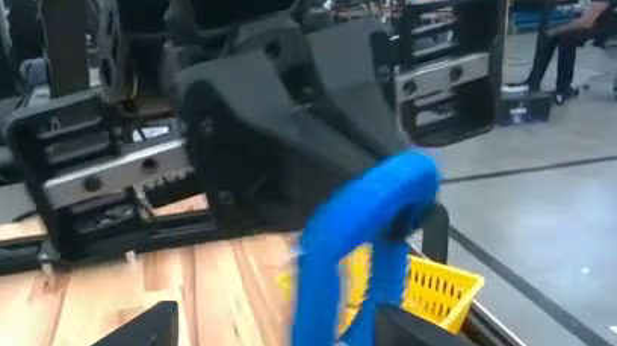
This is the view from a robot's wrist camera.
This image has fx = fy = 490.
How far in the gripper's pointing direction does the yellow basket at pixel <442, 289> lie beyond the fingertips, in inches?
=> 12.3 in.
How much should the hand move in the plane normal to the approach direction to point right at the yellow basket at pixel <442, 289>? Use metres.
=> It's 0.179 m to the right and 0.150 m down in the gripper's frame.
